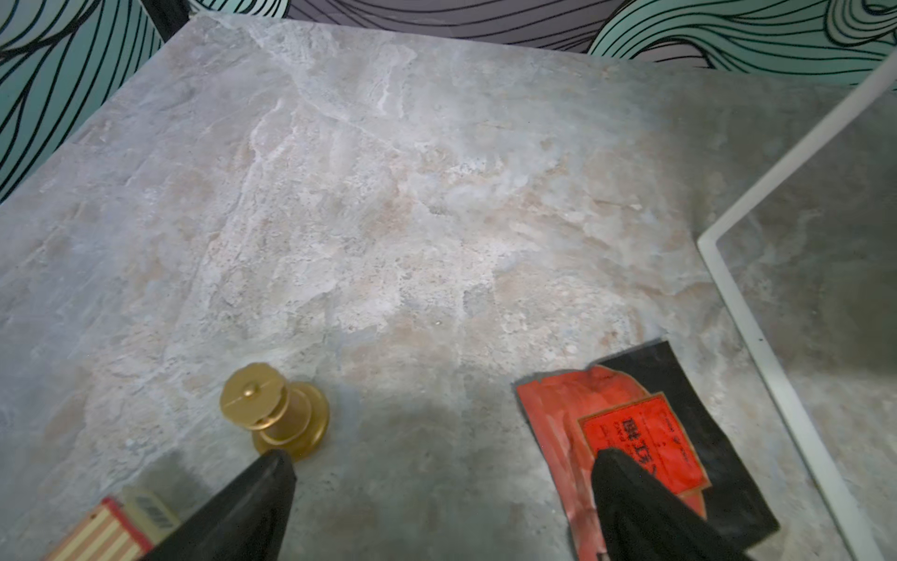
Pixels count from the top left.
The side-to-side move that centers the gripper on the red bag at <630, 423> is 8 centimeters right.
The approach-axis offset between the TCP and the red bag at <630, 423> is 4 centimeters.
